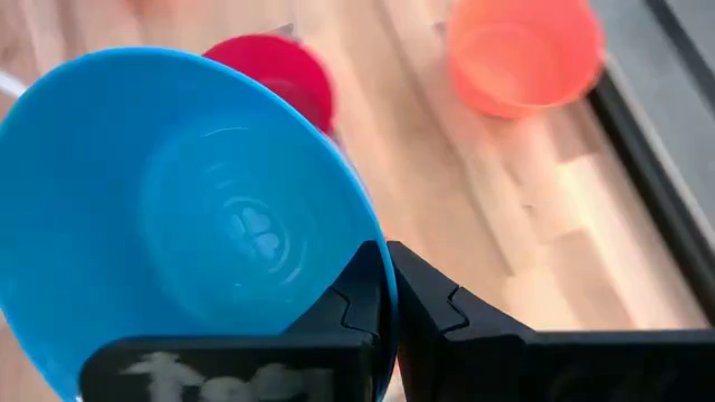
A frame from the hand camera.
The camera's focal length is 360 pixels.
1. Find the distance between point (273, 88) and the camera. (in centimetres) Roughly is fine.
32 centimetres
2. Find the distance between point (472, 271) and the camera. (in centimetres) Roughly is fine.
29 centimetres
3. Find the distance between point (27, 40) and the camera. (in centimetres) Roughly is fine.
33 centimetres
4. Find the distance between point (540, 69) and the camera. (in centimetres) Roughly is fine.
32 centimetres
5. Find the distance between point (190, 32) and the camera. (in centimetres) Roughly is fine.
33 centimetres
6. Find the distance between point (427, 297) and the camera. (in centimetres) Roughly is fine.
7 centimetres
